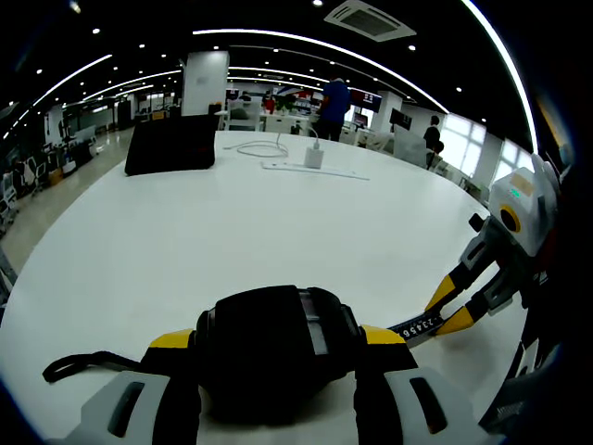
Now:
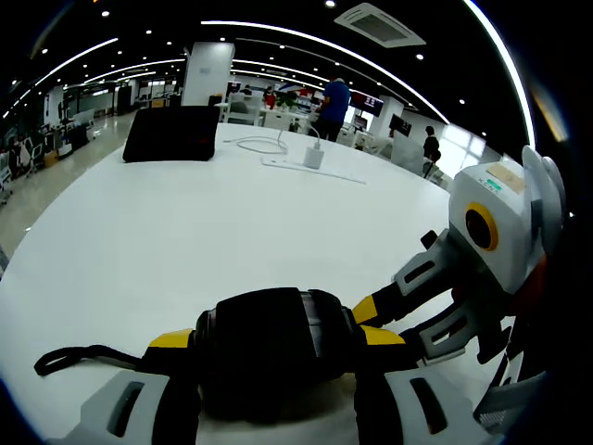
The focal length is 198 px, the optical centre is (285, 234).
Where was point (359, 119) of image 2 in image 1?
[359, 116]
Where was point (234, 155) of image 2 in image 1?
[235, 161]
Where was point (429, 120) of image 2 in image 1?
[429, 111]
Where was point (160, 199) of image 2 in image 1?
[163, 209]
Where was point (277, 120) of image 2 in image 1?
[278, 124]
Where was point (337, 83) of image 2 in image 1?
[336, 83]
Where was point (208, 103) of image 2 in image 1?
[208, 112]
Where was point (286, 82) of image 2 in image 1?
[284, 85]
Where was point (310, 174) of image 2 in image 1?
[312, 175]
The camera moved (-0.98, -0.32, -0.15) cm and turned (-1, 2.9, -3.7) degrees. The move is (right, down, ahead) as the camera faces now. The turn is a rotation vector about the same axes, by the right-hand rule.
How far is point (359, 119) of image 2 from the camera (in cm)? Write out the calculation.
Match in image 1: (359, 116)
Lens distortion: too large to triangulate
Depth ≈ 330.1 cm
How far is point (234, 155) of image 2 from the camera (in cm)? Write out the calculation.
Match in image 1: (235, 161)
Lens distortion: too large to triangulate
Depth ≈ 44.5 cm
